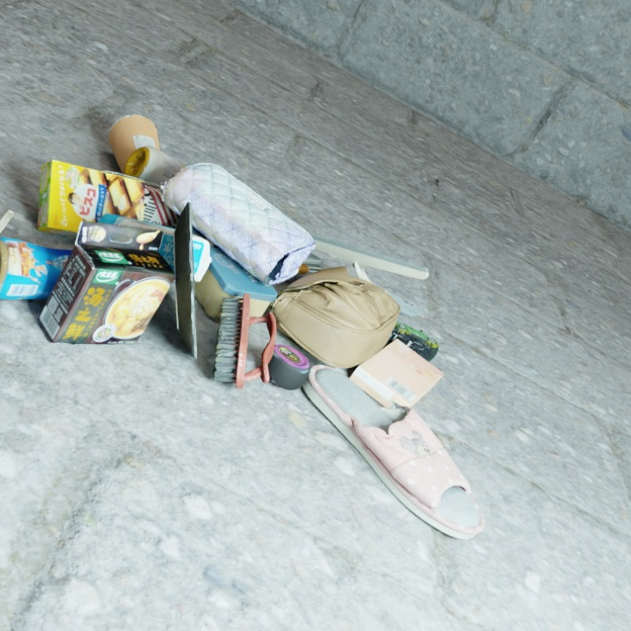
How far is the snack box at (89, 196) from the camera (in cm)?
118.6
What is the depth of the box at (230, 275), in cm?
122.8
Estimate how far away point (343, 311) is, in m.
1.205
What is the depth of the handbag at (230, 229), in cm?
123.0
